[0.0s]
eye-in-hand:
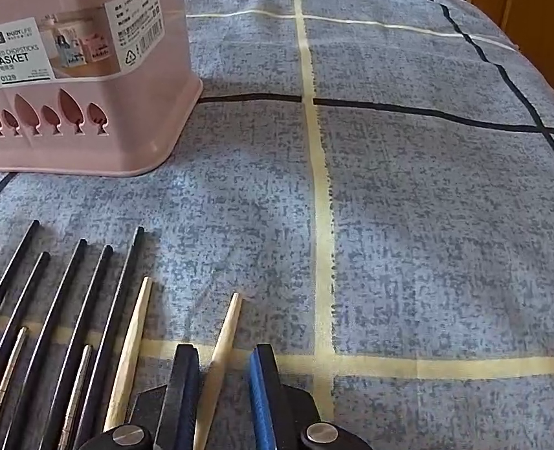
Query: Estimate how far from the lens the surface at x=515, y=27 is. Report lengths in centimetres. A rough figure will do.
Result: It's about 109 cm away.
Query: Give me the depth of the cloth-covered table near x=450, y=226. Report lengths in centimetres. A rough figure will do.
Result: 16 cm, roughly.
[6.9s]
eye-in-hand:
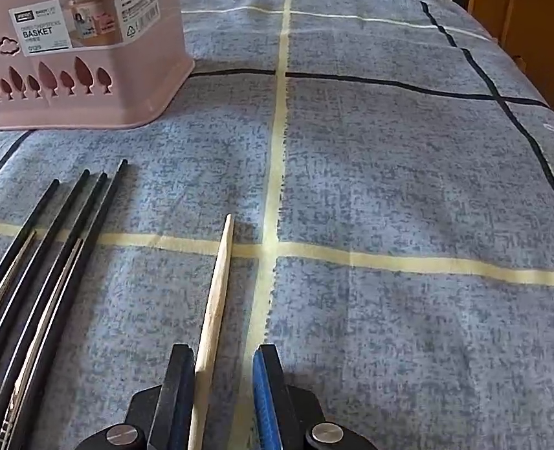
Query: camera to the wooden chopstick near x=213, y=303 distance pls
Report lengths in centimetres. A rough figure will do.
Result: Looks like 14 cm.
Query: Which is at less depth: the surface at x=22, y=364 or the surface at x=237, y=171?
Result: I'd say the surface at x=22, y=364.
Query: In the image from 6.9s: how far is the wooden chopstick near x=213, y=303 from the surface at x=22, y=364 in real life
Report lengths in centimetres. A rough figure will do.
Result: 8 cm
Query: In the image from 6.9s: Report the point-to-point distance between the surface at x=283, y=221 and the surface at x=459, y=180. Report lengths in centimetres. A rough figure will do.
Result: Somewhere around 10 cm.
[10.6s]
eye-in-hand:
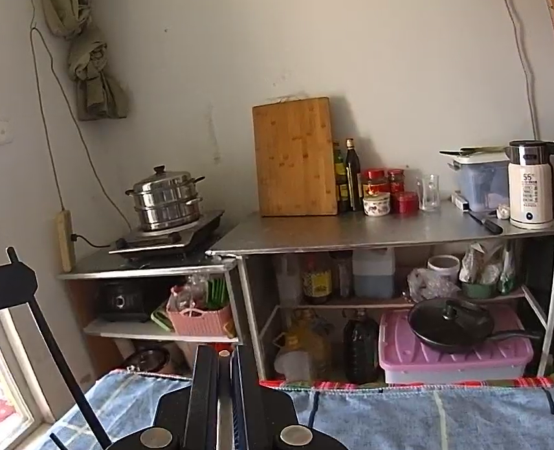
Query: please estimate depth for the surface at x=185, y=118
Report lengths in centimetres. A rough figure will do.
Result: Maybe 163 cm.
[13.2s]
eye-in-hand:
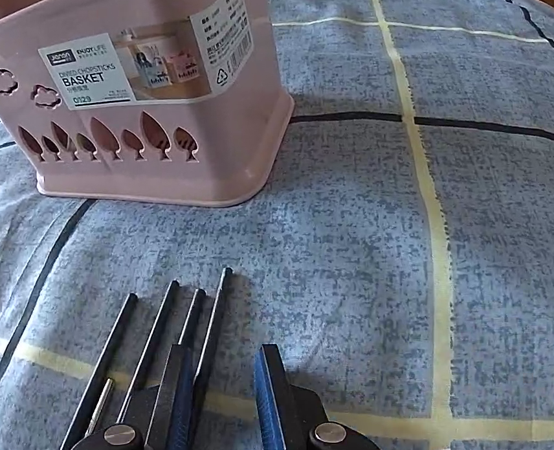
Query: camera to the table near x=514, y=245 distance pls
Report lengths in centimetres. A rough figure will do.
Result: 14 cm.
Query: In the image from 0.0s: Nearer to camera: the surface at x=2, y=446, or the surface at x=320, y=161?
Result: The surface at x=2, y=446 is closer.
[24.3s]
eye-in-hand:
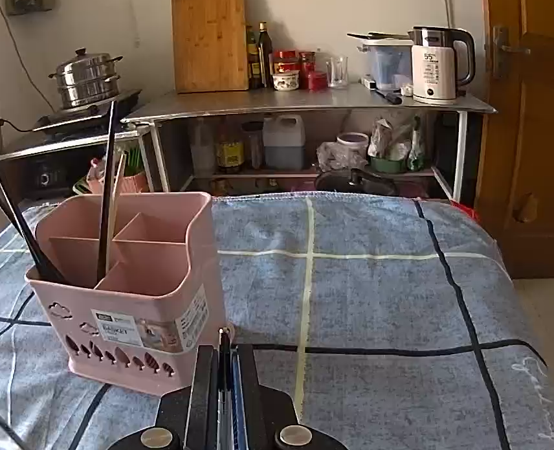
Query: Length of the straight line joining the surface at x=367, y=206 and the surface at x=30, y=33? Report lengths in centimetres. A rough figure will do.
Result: 177 cm
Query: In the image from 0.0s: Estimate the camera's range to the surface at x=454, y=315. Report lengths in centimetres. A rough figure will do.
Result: Around 14 cm.
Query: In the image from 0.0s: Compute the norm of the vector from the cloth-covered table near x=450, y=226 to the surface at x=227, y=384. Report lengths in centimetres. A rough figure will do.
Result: Approximately 11 cm.
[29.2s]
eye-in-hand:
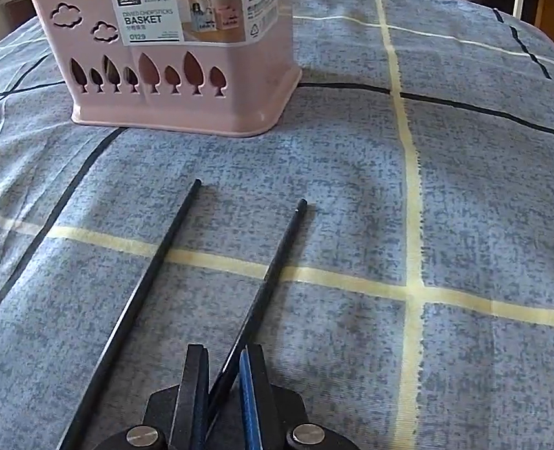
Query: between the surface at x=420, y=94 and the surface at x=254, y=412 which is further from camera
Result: The farther one is the surface at x=420, y=94.
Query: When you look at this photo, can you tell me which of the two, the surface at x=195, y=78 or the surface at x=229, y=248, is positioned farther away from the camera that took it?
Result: It would be the surface at x=195, y=78.
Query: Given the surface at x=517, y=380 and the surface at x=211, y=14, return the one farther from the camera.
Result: Probably the surface at x=211, y=14.
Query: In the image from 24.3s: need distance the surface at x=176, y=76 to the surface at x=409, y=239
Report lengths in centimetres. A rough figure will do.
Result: Roughly 135 cm.
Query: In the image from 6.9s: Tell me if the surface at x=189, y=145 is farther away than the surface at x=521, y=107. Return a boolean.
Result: False
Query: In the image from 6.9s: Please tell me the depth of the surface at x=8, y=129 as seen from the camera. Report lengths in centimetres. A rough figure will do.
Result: I'd say 23 cm.
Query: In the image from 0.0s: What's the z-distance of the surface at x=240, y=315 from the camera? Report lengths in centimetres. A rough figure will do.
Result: Maybe 14 cm.
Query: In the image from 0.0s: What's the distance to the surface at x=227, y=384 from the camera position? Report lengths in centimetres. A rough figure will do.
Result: Approximately 12 cm.
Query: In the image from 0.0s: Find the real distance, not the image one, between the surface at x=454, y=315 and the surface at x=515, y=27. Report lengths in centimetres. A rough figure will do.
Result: Close to 144 cm.
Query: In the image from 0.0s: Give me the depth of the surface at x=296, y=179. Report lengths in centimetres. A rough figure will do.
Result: It's 18 cm away.
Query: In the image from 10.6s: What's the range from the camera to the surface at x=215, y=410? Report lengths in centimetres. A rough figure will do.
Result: I'd estimate 9 cm.
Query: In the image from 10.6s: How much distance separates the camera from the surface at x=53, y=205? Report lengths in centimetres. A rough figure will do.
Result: Around 137 cm.
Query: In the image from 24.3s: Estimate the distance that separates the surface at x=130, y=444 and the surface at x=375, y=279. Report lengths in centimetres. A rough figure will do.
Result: About 39 cm apart.
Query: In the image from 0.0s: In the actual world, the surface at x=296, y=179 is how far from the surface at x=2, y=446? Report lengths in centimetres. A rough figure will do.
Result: About 16 cm apart.
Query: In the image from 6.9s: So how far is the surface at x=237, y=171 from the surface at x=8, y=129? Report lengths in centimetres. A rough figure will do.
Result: Close to 18 cm.
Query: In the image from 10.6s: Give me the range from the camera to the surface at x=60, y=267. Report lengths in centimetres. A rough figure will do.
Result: Looks like 138 cm.
